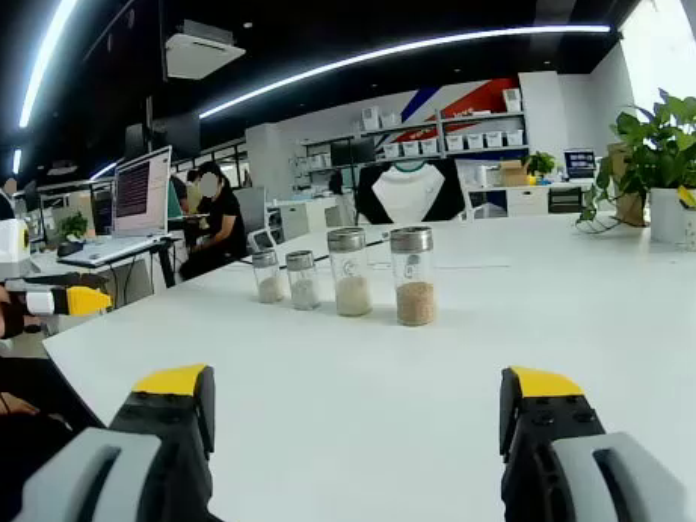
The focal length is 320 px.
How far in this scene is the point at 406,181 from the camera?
133.9 centimetres

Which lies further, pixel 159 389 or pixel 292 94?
pixel 292 94

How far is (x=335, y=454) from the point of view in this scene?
20.7 centimetres

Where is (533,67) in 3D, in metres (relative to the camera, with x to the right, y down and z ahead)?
(3.029, -3.076, 3.796)

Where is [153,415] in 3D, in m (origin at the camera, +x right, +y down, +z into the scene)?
(-0.056, 0.046, 0.072)

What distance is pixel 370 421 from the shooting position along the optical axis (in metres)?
0.240

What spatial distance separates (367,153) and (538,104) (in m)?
2.858

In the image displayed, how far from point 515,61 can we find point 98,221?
8.235m

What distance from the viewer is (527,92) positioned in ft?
12.600

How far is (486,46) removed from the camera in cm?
347.0

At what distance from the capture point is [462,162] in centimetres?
459.4

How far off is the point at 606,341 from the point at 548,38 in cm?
484.2

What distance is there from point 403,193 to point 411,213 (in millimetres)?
97

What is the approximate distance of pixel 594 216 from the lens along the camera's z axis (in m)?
0.614

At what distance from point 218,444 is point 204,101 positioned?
526.5cm

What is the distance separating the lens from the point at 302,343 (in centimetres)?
39.6

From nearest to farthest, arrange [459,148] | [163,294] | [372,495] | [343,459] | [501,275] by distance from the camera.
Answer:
[372,495] < [343,459] < [501,275] < [163,294] < [459,148]

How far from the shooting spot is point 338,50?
11.507 feet

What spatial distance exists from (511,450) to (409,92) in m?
5.762

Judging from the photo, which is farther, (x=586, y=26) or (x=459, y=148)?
(x=459, y=148)

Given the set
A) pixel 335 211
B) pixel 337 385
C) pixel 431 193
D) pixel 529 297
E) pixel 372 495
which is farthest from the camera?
pixel 335 211

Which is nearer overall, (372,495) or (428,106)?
(372,495)

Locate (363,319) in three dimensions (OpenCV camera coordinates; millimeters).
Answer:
(21, 82, 443)
